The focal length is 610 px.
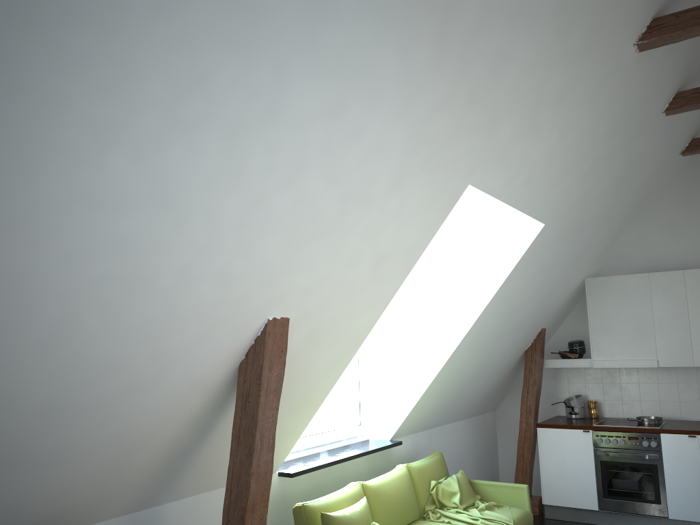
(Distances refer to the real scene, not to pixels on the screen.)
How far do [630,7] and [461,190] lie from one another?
141 centimetres

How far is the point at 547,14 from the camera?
9.33 feet

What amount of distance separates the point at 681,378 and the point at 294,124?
18.0ft

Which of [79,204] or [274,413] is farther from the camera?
[274,413]

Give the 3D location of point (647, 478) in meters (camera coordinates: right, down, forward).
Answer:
(2.69, 1.95, 5.48)

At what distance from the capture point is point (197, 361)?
2597mm

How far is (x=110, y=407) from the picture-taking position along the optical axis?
2386 mm

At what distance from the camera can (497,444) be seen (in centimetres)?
701

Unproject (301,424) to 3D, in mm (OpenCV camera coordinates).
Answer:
(-296, 980, 3674)

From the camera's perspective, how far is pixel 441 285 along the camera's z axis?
4.91 metres

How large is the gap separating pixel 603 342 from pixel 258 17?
17.5 ft

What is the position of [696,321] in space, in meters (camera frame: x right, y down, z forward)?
(3.22, 0.55, 5.64)

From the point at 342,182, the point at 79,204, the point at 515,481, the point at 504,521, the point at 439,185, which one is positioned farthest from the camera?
the point at 515,481

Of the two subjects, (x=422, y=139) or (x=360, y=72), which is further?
(x=422, y=139)

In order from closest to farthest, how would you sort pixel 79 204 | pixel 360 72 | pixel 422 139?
pixel 79 204, pixel 360 72, pixel 422 139

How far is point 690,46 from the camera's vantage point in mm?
4356

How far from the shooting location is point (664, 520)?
17.8 ft

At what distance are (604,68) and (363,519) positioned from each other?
9.98 feet

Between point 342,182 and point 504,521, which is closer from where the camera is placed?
point 342,182

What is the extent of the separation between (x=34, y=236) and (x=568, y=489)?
18.3 ft

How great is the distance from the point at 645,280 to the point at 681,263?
57 centimetres

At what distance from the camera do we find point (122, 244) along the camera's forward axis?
1.95m

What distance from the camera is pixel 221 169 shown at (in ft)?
6.73
